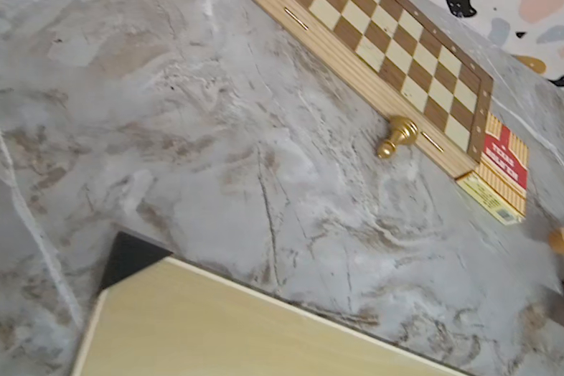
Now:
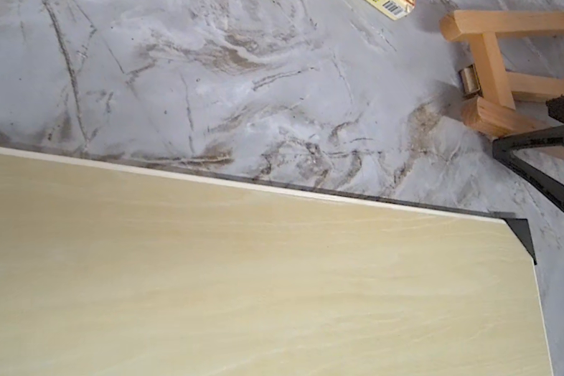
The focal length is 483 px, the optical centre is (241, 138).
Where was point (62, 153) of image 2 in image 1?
[266, 293]
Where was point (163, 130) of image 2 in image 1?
[330, 288]
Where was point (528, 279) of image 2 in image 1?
out of view
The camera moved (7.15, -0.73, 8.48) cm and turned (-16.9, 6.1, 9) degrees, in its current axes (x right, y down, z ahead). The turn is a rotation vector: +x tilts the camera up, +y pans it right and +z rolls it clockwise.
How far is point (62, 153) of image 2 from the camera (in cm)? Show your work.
Same point in image 1: (266, 293)
Lens distortion: small, but non-square pixels can throw off triangulation
Depth by eye ≈ 22.6 cm
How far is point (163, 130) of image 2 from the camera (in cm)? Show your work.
Same point in image 1: (330, 288)
Lens distortion: small, but non-square pixels can throw off triangulation
Depth by eye ≈ 25.5 cm
